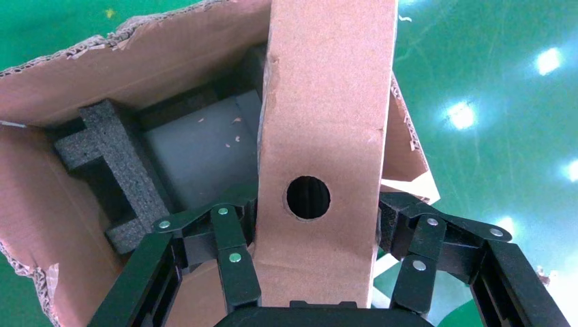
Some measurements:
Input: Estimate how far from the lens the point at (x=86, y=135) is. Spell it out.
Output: Thirty-nine centimetres.
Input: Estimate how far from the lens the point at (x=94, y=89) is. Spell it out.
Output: Thirty-four centimetres.
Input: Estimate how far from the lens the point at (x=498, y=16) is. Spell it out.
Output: Sixty-five centimetres.
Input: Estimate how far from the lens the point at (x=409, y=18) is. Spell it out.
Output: Sixty centimetres.
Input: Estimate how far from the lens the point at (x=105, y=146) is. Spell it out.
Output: Forty centimetres.
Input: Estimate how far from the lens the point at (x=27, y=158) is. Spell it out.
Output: Thirty-three centimetres.
